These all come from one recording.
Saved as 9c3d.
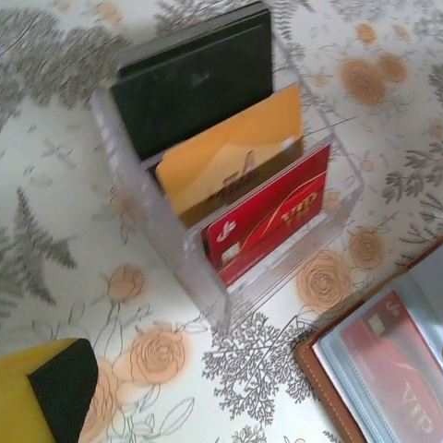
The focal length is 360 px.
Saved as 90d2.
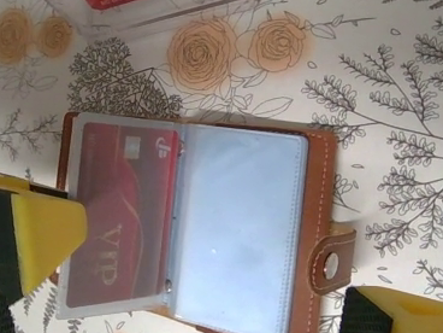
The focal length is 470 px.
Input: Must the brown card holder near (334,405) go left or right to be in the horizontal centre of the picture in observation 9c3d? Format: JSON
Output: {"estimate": "left"}
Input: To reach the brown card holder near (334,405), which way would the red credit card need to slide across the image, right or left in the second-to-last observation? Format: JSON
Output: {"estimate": "right"}
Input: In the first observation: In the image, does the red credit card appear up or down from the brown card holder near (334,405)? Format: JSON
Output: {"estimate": "up"}
